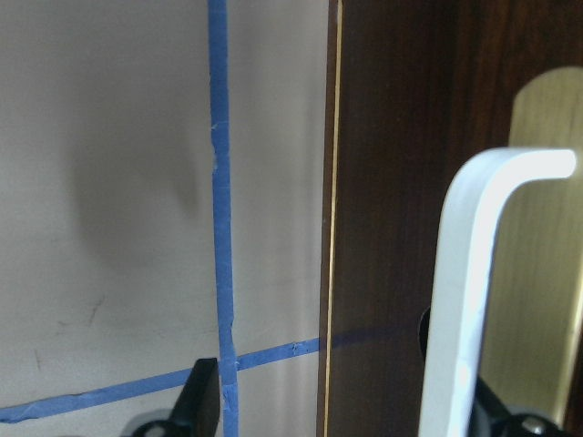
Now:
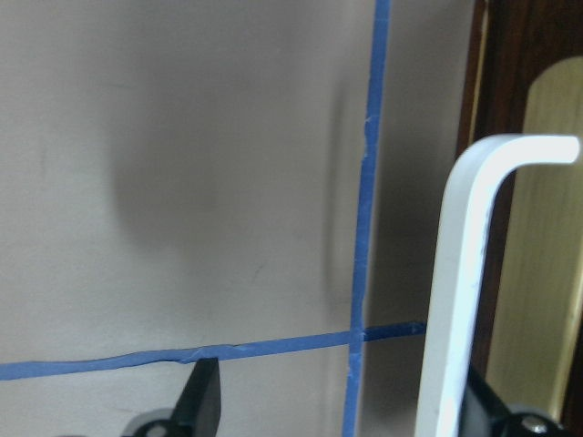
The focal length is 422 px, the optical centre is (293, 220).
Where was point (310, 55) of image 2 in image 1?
[130, 55]
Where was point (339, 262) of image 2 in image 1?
[198, 288]
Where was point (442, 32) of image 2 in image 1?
[294, 24]
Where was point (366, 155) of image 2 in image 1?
[216, 166]
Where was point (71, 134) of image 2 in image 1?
out of view
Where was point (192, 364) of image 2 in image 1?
[26, 422]
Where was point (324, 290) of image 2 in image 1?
[184, 321]
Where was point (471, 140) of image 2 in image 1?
[335, 144]
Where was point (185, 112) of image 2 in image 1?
out of view
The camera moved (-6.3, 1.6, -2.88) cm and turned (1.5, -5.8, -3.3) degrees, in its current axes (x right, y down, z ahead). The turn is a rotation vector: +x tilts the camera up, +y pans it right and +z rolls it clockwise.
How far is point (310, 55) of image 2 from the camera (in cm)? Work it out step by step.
Match in image 1: (130, 55)
Lens distortion: small
Corrected for the turn = (130, 55) rotated by (-1.5, 5.8, 3.3) degrees = (188, 65)
Shift in x = 188 − 310 = -122 px
Pixels from centre = 188 − 293 = -105 px
Depth = (focal length × move right − pixels from centre × move ahead) / shift = (422 × (-6.3) − (-105) × (-2.88)) / (-122) = (-2658.6 − 302.4) / (-122) = -2961 / (-122) = 24.3 cm
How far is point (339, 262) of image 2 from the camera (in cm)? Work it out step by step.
Match in image 1: (198, 288)
Lens distortion: small
Corrected for the turn = (198, 288) rotated by (-1.5, 5.8, 3.3) degrees = (238, 294)
Shift in x = 238 − 339 = -101 px
Pixels from centre = 238 − 293 = -55 px
Depth = (focal length × move right − pixels from centre × move ahead) / shift = (422 × (-6.3) − (-55) × (-2.88)) / (-101) = (-2658.6 − 158.4) / (-101) = -2817 / (-101) = 27.9 cm
